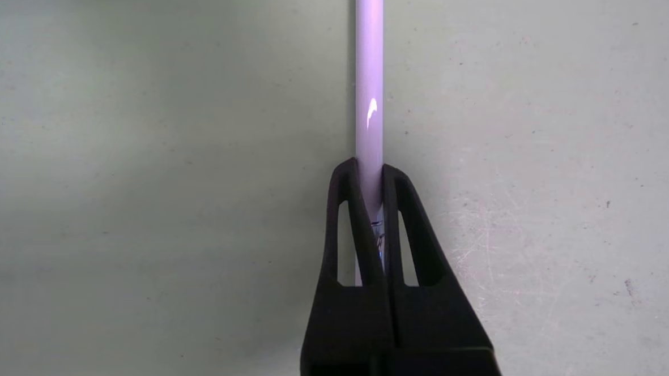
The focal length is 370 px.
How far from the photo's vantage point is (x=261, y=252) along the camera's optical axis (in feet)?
0.464

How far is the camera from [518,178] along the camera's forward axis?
5.43 inches

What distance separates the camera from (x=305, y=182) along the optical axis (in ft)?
0.454

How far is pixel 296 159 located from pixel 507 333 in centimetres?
10.9

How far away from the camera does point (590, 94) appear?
0.134 metres

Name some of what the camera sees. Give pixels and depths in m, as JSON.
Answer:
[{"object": "slim white pen", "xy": [370, 64], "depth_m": 0.132}]

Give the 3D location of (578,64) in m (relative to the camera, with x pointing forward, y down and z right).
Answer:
(0.133, -0.046, 0.091)

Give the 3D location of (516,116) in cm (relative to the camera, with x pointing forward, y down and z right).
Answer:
(13.5, -2.7, 6.8)

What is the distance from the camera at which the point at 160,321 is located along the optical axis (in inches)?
5.69

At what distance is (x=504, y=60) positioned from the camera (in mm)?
133

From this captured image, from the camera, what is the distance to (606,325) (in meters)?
0.146

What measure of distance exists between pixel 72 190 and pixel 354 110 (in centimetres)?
11.1

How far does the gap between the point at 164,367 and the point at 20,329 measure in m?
0.058

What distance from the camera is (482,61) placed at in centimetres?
13.3

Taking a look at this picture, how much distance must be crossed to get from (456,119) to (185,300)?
4.93 inches
